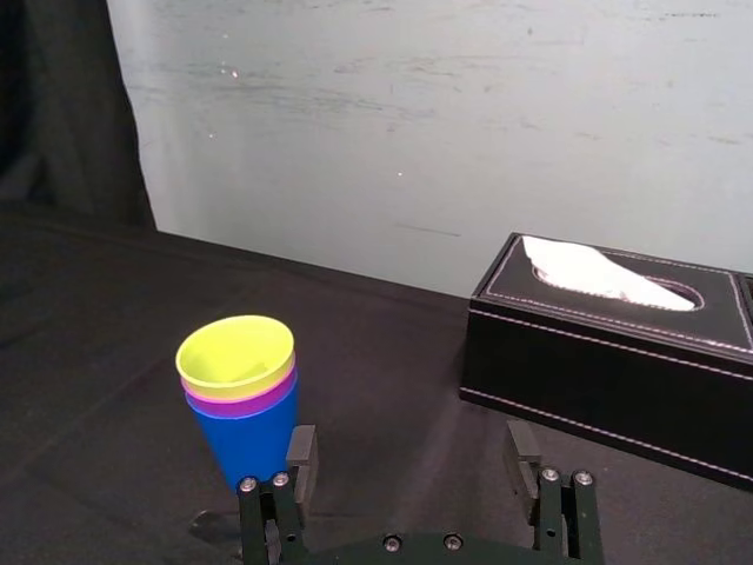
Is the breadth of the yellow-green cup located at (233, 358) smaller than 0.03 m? no
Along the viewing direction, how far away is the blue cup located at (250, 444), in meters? From the viewpoint of this photo, the blue cup located at (250, 444) is 0.257 m away.
